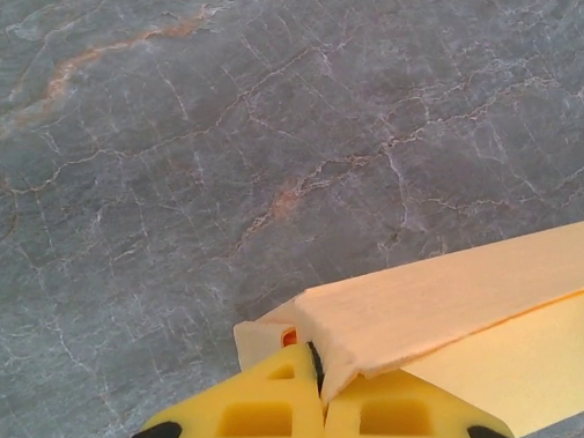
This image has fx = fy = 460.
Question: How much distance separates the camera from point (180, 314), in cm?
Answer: 20 cm

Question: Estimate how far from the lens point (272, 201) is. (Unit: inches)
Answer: 8 in

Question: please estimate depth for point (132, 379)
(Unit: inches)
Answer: 7 in

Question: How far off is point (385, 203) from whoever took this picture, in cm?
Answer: 23 cm

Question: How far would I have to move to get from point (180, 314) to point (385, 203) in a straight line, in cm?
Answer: 11 cm

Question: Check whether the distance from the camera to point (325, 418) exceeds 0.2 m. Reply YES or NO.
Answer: NO

